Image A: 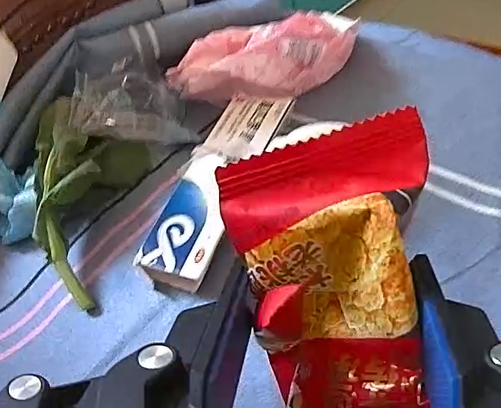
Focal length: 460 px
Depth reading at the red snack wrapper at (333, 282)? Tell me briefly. Close to 103 mm.
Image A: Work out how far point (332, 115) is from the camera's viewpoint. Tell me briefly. Maybe 286 mm.
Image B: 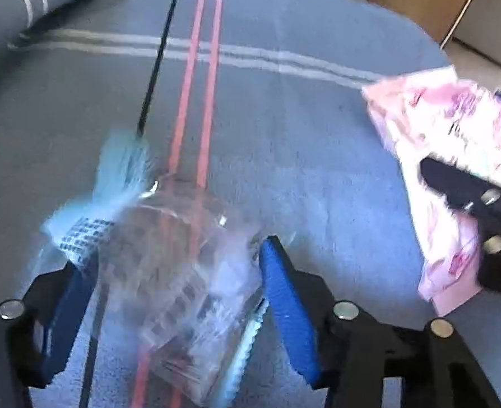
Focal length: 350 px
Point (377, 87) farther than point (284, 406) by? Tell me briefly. Point (377, 87) sits 72 mm further back.
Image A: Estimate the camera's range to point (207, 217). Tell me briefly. I'd estimate 232 mm.
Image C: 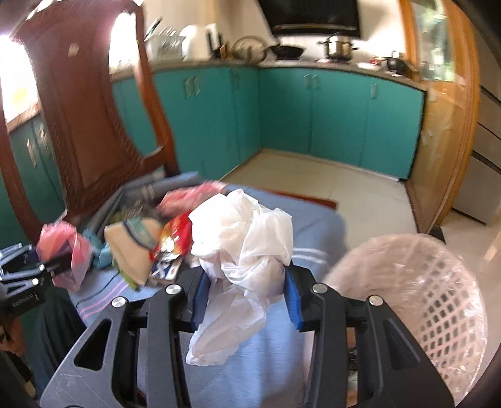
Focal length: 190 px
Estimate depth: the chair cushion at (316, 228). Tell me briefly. 280 mm or so.
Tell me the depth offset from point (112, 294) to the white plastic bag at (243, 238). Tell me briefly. That's about -115 mm.
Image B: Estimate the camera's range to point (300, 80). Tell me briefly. Somewhere near 212 mm.
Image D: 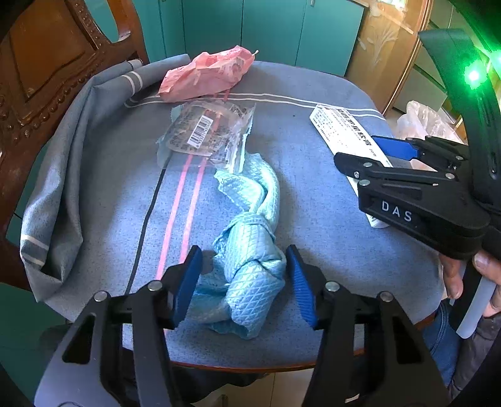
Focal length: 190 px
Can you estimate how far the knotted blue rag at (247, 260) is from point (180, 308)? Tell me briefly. Looks like 39 mm.
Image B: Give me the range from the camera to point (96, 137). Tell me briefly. Point (96, 137) sits about 156 mm away.
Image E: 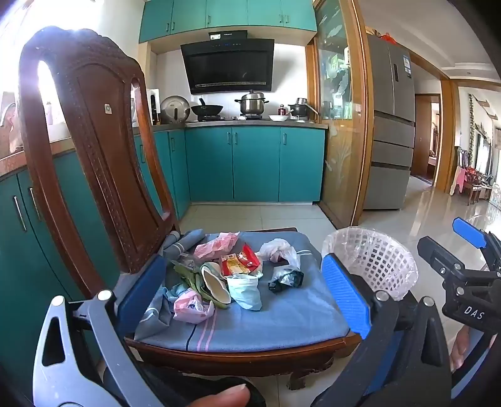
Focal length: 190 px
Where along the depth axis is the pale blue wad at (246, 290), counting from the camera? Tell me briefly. Maybe 328 mm.
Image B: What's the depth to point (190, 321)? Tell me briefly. Depth: 122 mm.
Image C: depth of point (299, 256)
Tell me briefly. About 247 mm.
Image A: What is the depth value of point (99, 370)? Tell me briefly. Maybe 212 mm.
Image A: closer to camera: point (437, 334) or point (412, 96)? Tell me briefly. Point (437, 334) is closer.
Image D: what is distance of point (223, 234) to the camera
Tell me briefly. Estimated at 114 mm.
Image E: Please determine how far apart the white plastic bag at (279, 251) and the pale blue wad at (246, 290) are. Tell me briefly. About 148 mm, straight-line.
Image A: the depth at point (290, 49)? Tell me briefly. Its depth is about 270 mm.
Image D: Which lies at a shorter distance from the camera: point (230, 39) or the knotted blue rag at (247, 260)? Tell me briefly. The knotted blue rag at (247, 260) is nearer.
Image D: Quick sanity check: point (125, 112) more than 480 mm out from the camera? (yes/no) No.
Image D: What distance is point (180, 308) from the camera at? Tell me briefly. The camera is 70 mm from point (180, 308).
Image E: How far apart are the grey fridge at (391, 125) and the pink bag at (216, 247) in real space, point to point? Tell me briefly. Around 1880 mm, point to point.
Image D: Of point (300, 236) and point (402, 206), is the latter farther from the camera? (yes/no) No.
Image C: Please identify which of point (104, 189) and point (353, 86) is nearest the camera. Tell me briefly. Point (104, 189) is nearer the lens.
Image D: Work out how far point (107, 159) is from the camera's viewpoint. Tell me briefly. 163 mm.
